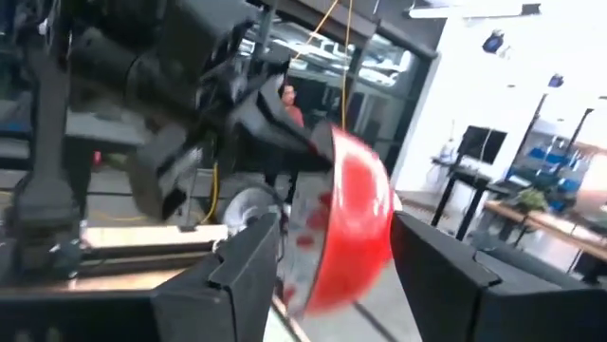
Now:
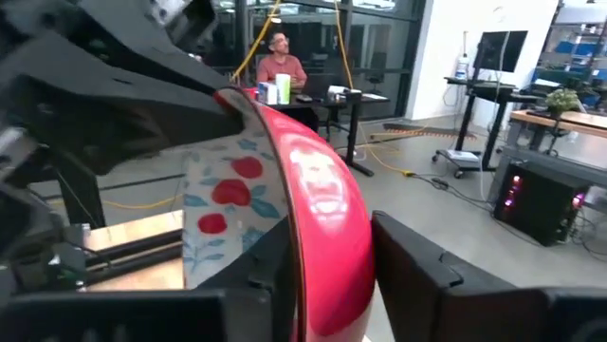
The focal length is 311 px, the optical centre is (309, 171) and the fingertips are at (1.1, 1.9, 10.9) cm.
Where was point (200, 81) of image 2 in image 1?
[299, 133]
